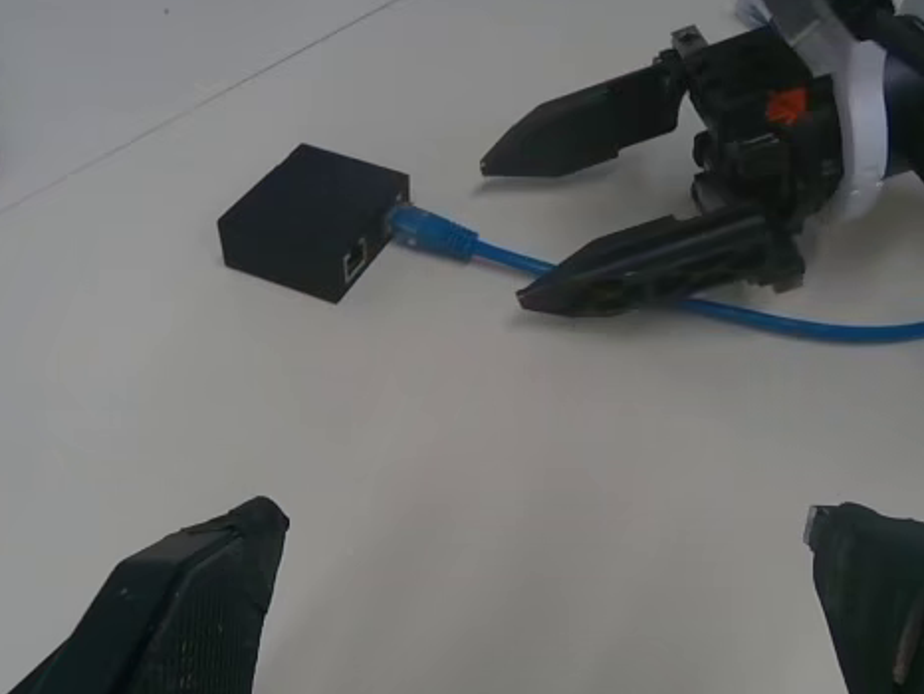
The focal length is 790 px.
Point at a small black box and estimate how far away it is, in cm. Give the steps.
Position in the image: (306, 231)
Opposite edges: (247, 196), (385, 244)
Apparent span = √((385 - 247)² + (244 - 196)²) = 146 px
Actual span ≈ 4.8 cm
Distance from the camera = focal length · actual span / apparent span = 790 · 4.8 / 146 = 26.0 cm
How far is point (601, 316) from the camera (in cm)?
24.9
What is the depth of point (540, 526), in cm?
19.9
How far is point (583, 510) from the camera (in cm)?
20.3
